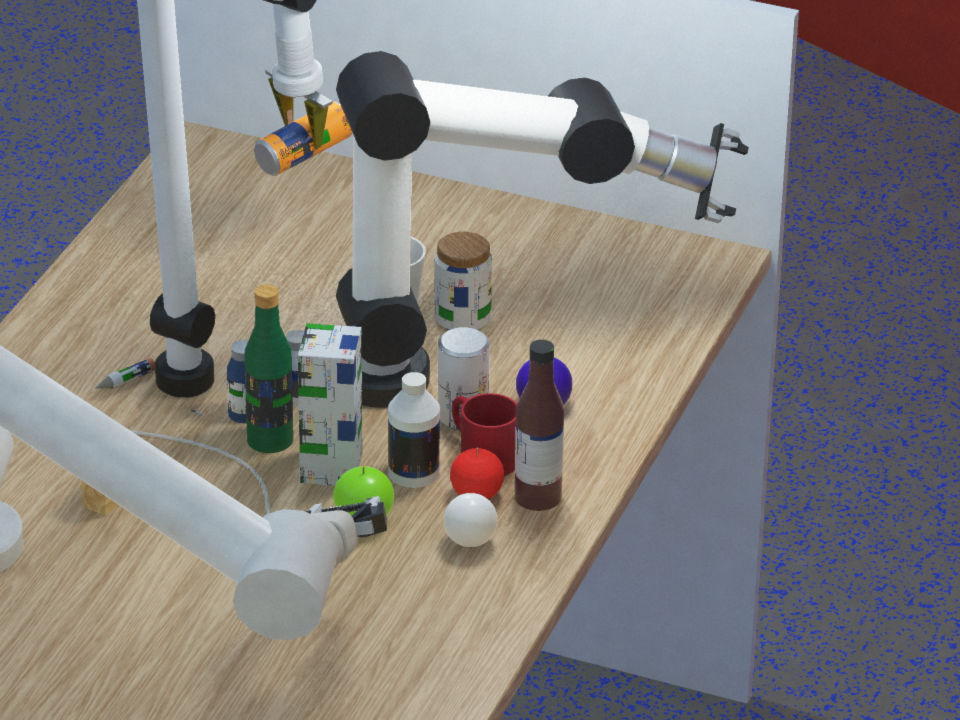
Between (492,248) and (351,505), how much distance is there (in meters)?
0.779

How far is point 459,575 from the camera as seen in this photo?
4.648m

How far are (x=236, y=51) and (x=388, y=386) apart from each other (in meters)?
0.723

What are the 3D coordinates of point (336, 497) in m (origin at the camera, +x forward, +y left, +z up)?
(4.702, 0.178, -0.171)

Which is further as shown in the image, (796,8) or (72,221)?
(796,8)

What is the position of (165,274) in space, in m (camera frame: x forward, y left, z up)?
(4.853, 0.403, 0.110)

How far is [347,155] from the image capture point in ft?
17.837

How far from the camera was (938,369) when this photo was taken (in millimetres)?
6443

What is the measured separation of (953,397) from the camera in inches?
251.02

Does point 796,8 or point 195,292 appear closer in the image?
point 195,292

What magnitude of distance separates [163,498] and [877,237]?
2.706 m

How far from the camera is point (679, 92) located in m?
5.166

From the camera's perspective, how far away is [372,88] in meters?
4.691

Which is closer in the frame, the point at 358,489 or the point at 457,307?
the point at 358,489

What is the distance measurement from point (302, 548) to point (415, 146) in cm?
66.3

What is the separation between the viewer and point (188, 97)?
5.488 metres

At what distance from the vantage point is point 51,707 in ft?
14.551

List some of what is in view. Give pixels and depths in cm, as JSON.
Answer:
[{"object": "bottle", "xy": [268, 377], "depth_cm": 478.2}, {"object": "marker", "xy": [127, 374], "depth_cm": 496.3}]
